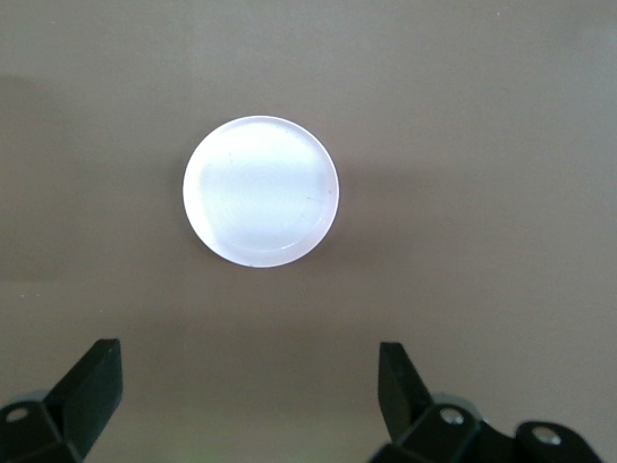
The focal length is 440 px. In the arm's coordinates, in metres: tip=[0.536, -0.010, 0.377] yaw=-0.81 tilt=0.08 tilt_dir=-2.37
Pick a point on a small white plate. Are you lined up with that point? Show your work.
Small white plate: at (260, 184)
Spot straight below the gripper: (271, 181)
Offset right in the image ≈ -0.014 m
Offset up in the image ≈ -0.003 m
Image right, in the arm's axes = (cos(yaw), sin(yaw)) = (cos(-0.81), sin(-0.81)) = (0.689, -0.724)
Image up, in the arm's axes = (-sin(yaw), cos(yaw)) = (0.724, 0.689)
Move = offset right × image right + offset up × image up = -0.014 × (0.689, -0.724) + (-0.003) × (0.724, 0.689) = (-0.012, 0.008) m
Goal = tip + move = (0.536, -0.010) + (-0.012, 0.008) = (0.524, -0.002) m
Length of the move = √((-0.012)² + 0.008²) = 0.014 m
Lined up (within 0.02 m)? 0.014 < 0.02, so yes
